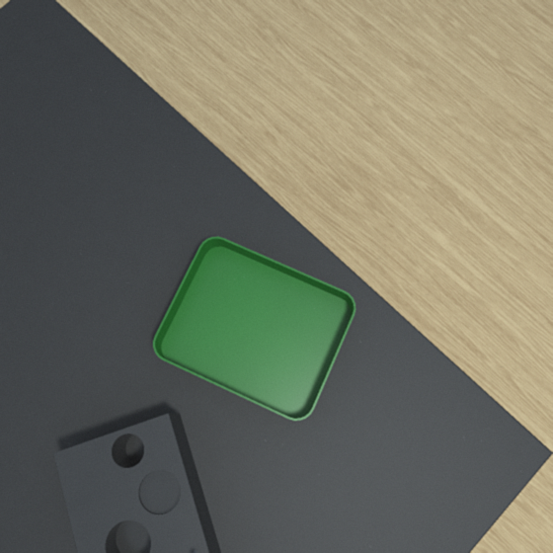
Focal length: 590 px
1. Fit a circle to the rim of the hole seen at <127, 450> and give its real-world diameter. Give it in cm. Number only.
3.3
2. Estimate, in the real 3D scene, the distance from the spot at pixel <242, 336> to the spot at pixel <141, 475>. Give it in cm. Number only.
18.5
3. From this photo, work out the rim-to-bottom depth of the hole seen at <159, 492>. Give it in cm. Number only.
0.5
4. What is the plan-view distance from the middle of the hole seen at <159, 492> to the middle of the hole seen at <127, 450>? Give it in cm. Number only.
5.1
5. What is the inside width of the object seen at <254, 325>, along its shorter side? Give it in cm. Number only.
14.7
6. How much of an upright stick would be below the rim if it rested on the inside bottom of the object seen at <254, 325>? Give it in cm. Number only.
3.3
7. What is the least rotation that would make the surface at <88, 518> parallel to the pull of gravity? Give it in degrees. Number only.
90
